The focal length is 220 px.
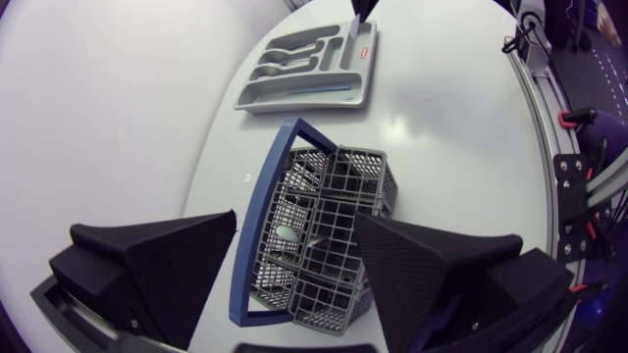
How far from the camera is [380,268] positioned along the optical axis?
7.3cm

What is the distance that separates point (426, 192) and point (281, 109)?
1.225ft

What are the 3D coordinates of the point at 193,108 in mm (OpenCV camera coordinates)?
(-375, -175, 673)

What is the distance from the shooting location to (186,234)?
0.062 meters

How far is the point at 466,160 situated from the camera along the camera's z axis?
28.6 cm

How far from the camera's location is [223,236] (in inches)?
3.52

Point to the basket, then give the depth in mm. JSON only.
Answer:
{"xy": [329, 230], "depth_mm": 241}

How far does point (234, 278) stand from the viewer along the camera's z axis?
0.164m

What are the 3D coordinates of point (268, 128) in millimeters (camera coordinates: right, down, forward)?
(-92, -78, 552)

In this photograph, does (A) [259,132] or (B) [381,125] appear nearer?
(B) [381,125]

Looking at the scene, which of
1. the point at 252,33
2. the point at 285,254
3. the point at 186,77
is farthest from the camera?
the point at 252,33

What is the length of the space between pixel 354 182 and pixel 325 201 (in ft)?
0.135

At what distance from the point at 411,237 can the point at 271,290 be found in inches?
9.81

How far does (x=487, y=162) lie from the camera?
0.868ft

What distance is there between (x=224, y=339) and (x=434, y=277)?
551 millimetres

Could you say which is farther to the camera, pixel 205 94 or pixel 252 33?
pixel 252 33

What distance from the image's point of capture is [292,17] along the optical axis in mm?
778

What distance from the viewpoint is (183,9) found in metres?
0.589
